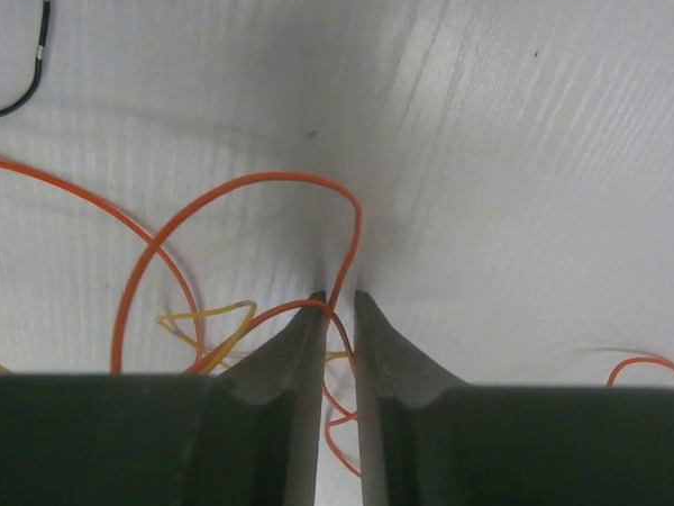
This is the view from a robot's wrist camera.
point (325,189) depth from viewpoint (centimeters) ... 13.4
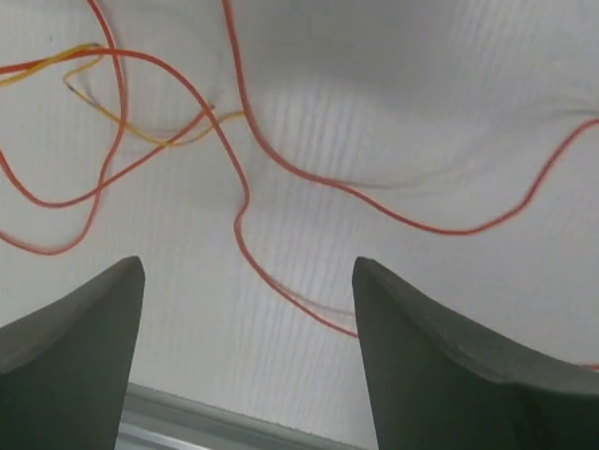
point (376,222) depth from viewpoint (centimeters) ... 22.9
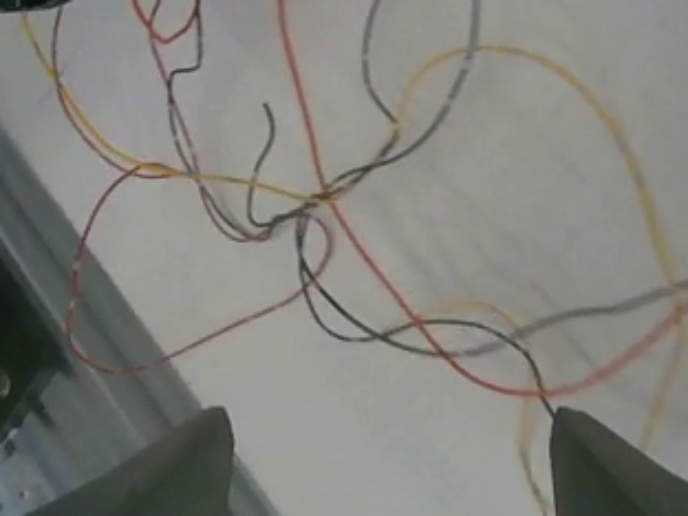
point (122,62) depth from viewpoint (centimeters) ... 40.6
